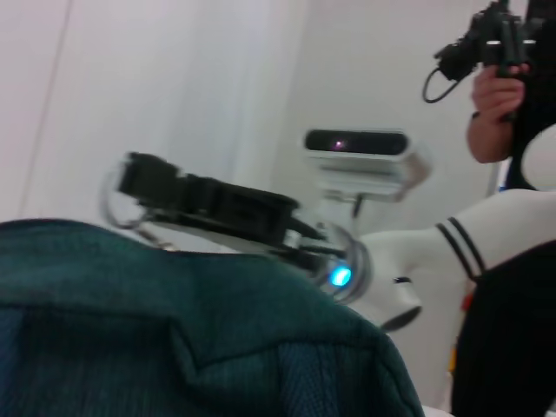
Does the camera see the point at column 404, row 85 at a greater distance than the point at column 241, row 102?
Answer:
Yes
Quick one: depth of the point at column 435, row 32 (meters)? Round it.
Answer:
1.4
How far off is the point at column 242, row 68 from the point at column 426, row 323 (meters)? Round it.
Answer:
0.8
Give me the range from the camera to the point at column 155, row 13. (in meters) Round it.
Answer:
0.8
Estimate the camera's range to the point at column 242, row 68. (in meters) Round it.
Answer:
1.1
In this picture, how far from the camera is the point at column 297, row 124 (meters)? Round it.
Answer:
1.5
